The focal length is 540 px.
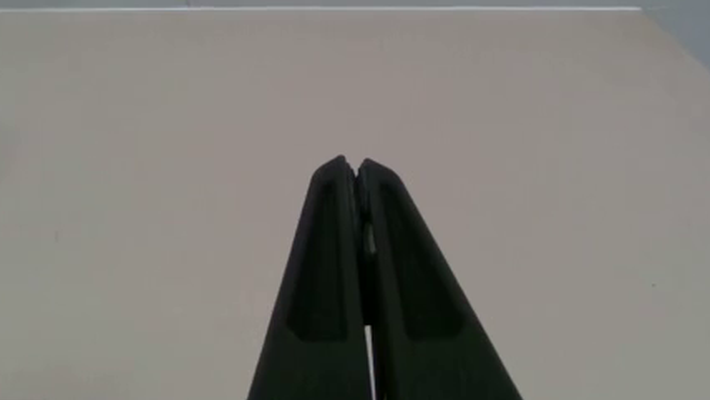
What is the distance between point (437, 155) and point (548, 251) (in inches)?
5.16

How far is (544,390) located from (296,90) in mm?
366

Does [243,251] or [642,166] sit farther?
[642,166]

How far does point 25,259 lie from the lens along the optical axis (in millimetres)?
382

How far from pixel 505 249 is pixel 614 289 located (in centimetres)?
7.6

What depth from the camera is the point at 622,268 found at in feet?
1.32

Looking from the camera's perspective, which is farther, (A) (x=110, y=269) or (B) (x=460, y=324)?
(A) (x=110, y=269)

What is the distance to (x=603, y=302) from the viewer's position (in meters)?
0.38

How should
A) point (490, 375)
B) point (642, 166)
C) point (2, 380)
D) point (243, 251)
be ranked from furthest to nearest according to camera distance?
point (642, 166) > point (243, 251) > point (2, 380) > point (490, 375)

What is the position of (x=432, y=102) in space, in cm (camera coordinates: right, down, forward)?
(7.6, -9.9, 55.3)

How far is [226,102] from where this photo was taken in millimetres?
536

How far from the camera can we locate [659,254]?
1.354 feet

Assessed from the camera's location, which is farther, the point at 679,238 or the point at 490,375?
the point at 679,238

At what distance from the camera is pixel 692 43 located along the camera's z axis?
2.668 ft

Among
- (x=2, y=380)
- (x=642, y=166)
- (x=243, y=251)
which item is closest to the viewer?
(x=2, y=380)

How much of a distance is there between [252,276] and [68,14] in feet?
1.71

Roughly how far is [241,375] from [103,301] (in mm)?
114

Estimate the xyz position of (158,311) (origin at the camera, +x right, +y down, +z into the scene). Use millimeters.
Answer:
(-133, 75, 356)

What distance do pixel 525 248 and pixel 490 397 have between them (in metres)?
0.36

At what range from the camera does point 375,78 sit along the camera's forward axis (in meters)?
0.58

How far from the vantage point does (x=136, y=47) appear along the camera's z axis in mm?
614

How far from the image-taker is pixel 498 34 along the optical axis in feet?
2.22

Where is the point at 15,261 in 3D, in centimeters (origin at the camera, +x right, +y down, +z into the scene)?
(-25.1, 4.6, 38.0)
